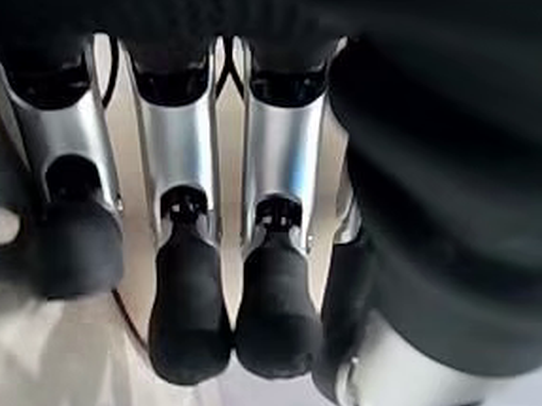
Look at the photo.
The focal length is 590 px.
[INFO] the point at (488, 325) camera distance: 8.0 cm
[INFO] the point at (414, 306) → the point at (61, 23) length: 6.3 cm
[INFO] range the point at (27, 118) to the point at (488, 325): 8.9 cm
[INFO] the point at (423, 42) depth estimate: 5.7 cm
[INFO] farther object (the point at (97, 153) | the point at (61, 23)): the point at (97, 153)
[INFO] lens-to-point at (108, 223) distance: 11.9 cm
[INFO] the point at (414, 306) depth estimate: 8.7 cm
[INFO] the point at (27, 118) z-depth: 11.3 cm
